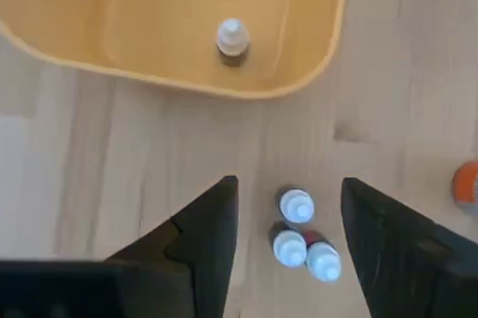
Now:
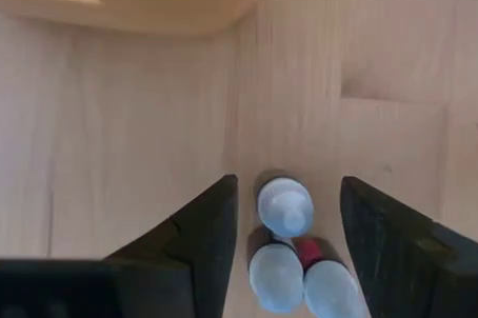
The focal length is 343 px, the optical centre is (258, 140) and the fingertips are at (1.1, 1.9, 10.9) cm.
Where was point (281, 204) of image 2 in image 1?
[294, 205]
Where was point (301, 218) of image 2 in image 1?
[308, 213]
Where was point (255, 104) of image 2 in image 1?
[278, 142]
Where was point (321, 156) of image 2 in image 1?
[321, 176]
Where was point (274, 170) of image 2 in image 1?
[290, 184]
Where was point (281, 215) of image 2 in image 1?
[294, 211]
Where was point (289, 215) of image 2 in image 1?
[299, 212]
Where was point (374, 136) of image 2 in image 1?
[355, 164]
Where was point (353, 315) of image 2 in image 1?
[337, 274]
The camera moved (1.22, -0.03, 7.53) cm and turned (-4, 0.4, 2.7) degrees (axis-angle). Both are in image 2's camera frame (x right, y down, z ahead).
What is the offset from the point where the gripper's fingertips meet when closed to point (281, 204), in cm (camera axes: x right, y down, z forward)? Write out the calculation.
In image 1: (294, 205)
Lens distortion: small
Corrected for the turn = (294, 205) rotated by (4, -0.4, -2.7) degrees = (294, 179)
Shift in y = 179 - 204 = -25 px
Pixels from centre = 179 - 140 = 39 px
Depth = (focal length · move down - pixels from centre · move ahead) / shift = (343 · (-0.03) - 39 · 7.53) / (-25) = (-10.29 - 293.67) / (-25) = -303.96 / (-25) = 12.2 cm
Right of the camera = (x - centre x) · depth / focal length = (281 - 258) · 12.2 / 343 = 0.8 cm
Down from the camera = (y - centre y) · depth / focal length = (204 - 140) · 12.2 / 343 = 2.3 cm
Offset = (right, down, depth) - fingertips = (0.8, 2.3, 12.2) - (1.1, 1.9, 10.9) = (-0.3, 0.4, 1.3) cm
If I closed now, would that point be between the fingertips? maybe
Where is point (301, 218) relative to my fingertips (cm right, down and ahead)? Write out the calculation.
In image 1: (308, 213)
Lens distortion: small
Corrected for the turn = (308, 213) rotated by (4, -0.4, -2.7) degrees = (308, 186)
Shift in y = 186 - 218 = -32 px
Pixels from centre = 186 - 140 = 46 px
Depth = (focal length · move down - pixels from centre · move ahead) / shift = (343 · (-0.03) - 46 · 7.53) / (-32) = (-10.29 - 346.38) / (-32) = -356.67 / (-32) = 11.1 cm
Right of the camera = (x - centre x) · depth / focal length = (301 - 258) · 11.1 / 343 = 1.4 cm
Down from the camera = (y - centre y) · depth / focal length = (218 - 140) · 11.1 / 343 = 2.5 cm
Offset = (right, down, depth) - fingertips = (1.4, 2.5, 11.1) - (1.1, 1.9, 10.9) = (0.3, 0.6, 0.2) cm
If I closed now, would that point be between the fingertips? yes
